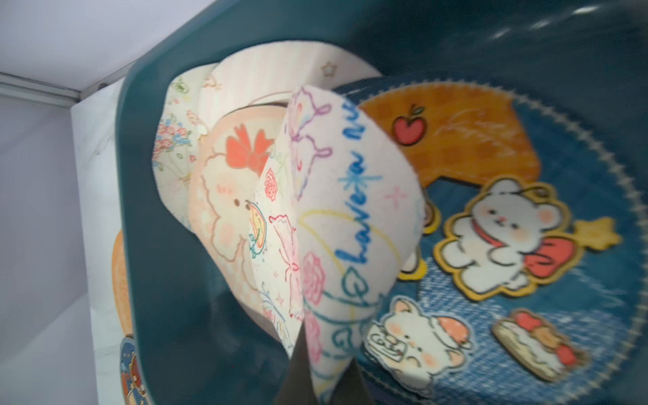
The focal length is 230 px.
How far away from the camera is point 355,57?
128mm

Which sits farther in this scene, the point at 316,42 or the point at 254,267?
the point at 254,267

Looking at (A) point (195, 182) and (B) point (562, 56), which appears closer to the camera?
(B) point (562, 56)

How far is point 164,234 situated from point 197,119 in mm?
98

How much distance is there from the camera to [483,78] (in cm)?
11.1

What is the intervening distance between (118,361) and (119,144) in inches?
17.47

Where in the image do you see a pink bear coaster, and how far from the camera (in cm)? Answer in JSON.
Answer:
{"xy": [224, 196], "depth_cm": 19.3}

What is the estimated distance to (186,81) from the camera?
15.9 centimetres

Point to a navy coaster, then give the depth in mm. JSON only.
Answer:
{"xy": [508, 245], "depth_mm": 108}

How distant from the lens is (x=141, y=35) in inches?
11.41

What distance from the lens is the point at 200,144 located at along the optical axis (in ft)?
0.625

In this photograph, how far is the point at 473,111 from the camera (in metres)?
0.110

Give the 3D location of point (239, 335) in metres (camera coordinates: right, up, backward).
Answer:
(-0.077, -0.122, -0.217)

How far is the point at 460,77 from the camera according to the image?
0.114m

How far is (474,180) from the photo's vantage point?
112 millimetres

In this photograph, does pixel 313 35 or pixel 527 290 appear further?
pixel 313 35

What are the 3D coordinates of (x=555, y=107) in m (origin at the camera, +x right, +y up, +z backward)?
(0.103, 0.037, -0.099)

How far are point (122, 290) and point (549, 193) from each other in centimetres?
51.4

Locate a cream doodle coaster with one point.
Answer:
(336, 217)

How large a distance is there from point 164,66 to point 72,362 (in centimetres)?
65.2
